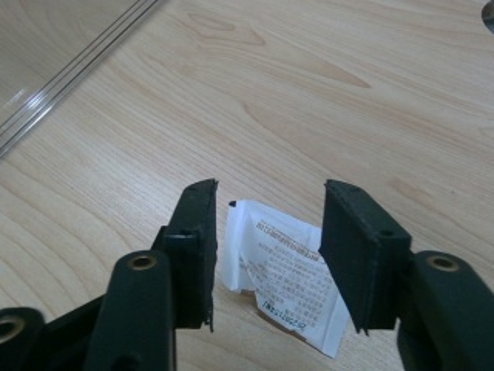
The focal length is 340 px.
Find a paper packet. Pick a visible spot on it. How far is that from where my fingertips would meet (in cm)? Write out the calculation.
Where the fingertips would meet: at (268, 204), depth ~ 11.2 cm
Paper packet: at (272, 262), depth ~ 14.7 cm
Forward = object depth - fingertip depth = 14.7 - 11.2 = 3.5 cm
Right of the fingertips ~ 0.5 cm
Down from the fingertips ~ 2.7 cm
Straight-line distance = sqrt(forward**2 + right**2 + down**2) = sqrt(3.5**2 + 0.5**2 + 2.7**2) = 4.4 cm
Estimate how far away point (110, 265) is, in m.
0.156
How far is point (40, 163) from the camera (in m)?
0.183
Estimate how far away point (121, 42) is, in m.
0.223
